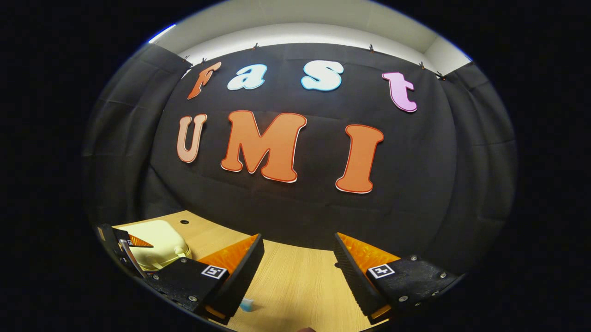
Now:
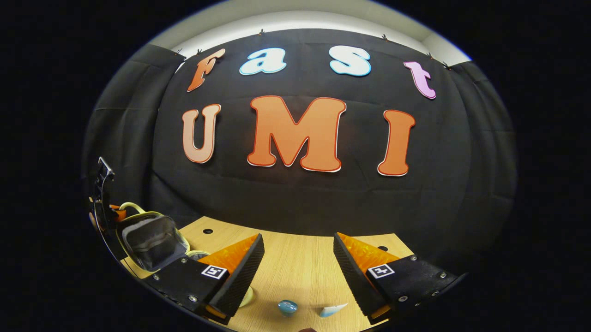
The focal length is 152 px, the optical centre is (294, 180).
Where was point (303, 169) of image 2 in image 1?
[263, 177]
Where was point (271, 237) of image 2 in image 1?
[235, 236]
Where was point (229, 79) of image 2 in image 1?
[219, 92]
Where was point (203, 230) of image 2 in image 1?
[180, 221]
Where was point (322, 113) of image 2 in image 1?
[282, 128]
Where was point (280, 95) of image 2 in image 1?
[252, 110]
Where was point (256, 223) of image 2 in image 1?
[224, 222]
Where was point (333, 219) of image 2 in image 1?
[291, 227]
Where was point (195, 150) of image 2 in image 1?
[185, 151]
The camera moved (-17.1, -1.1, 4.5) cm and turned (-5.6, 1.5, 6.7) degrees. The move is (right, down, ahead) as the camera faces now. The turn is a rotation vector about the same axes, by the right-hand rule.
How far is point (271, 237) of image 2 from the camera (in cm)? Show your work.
In image 1: (235, 236)
Lens distortion: too large to triangulate
Estimated depth ≈ 65.4 cm
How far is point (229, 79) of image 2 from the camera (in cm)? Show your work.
In image 1: (219, 92)
Lens distortion: too large to triangulate
Estimated depth ≈ 47.9 cm
